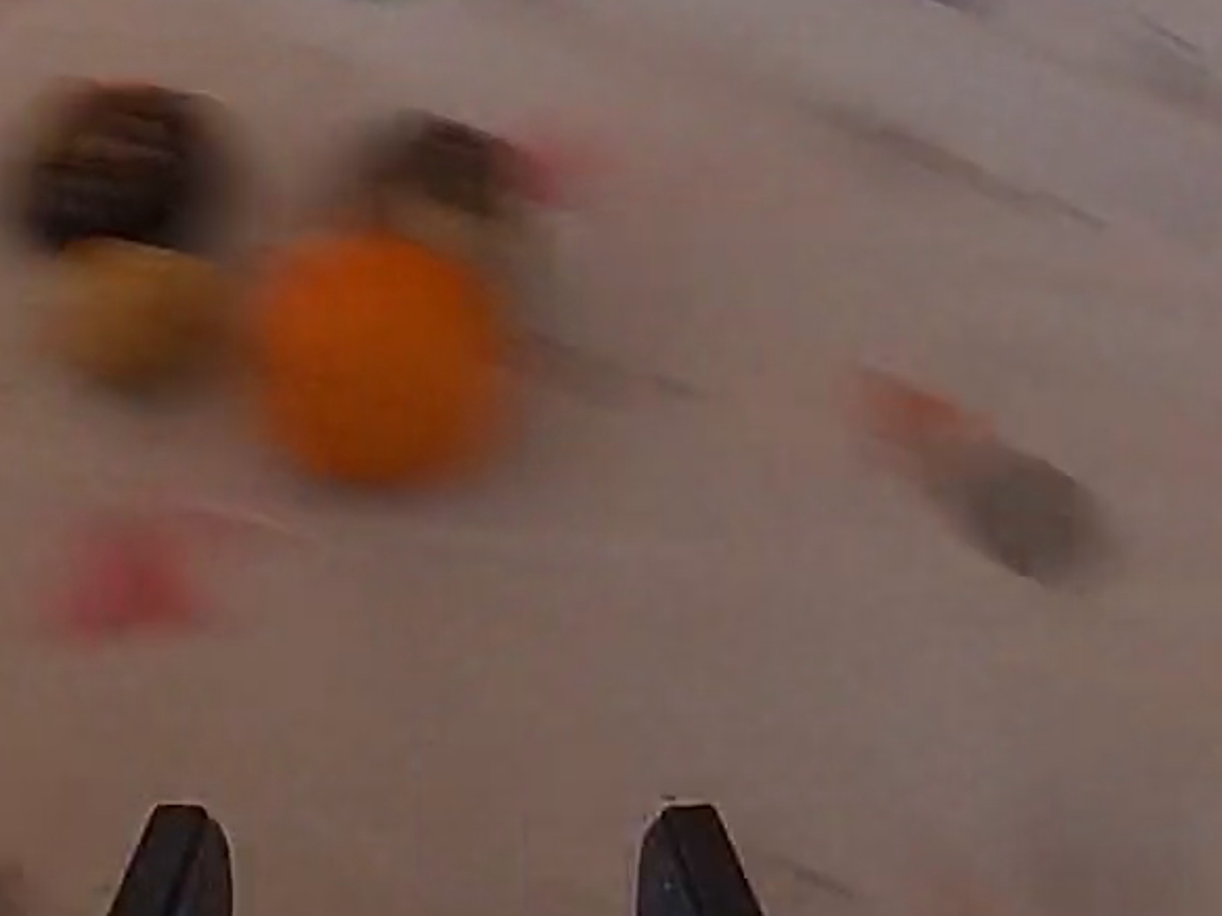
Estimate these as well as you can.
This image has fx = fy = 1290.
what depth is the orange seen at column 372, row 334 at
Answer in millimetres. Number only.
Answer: 191
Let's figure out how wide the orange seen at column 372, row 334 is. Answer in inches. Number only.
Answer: 1.5
